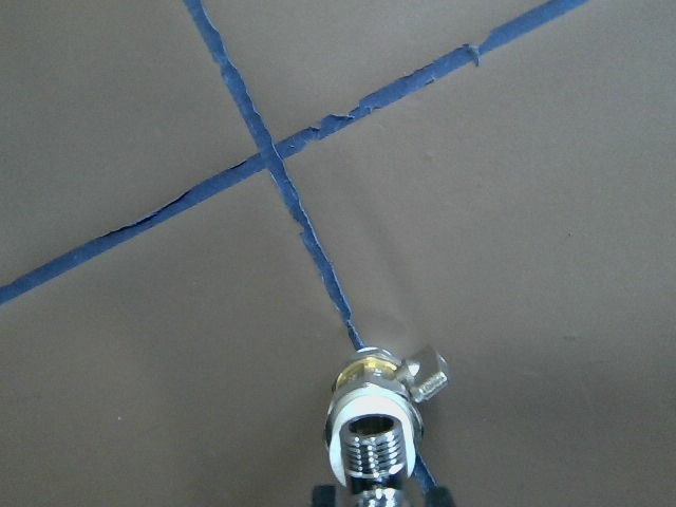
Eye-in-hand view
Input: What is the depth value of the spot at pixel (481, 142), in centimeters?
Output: I'd estimate 27.0 cm.
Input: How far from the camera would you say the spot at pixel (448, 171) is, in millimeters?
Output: It's 272 mm away.
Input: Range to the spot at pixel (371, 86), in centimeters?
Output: 27.4 cm or so.
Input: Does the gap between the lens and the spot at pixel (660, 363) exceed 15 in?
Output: no
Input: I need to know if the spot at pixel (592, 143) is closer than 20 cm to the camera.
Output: no
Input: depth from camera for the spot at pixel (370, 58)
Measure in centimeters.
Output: About 27.4 cm from the camera.
